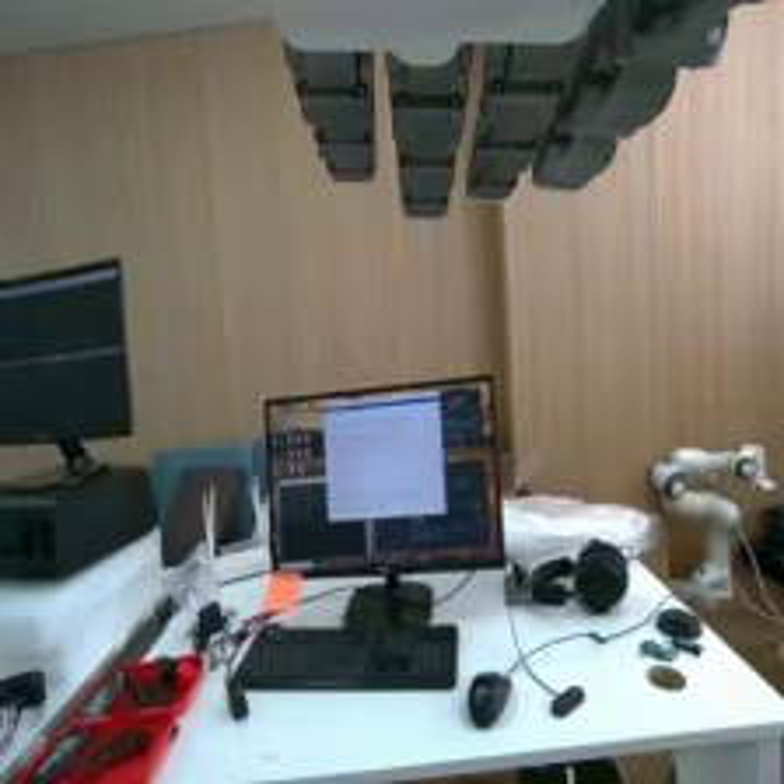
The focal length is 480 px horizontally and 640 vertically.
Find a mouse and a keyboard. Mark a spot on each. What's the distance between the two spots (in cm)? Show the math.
Mouse: at (488, 694), depth ≈ 79.0 cm
Keyboard: at (278, 656), depth ≈ 98.3 cm
Difference across the image ≈ 39.7 cm
Depth difference = 98.3 - 79.0 = 19.3 cm
Distance = sqrt(difference across the image^2 + depth difference^2) = sqrt(39.7^2 + 19.3^2) = 44.1 cm
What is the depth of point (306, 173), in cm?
269.9
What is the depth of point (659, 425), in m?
2.644
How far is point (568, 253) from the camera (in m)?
2.559
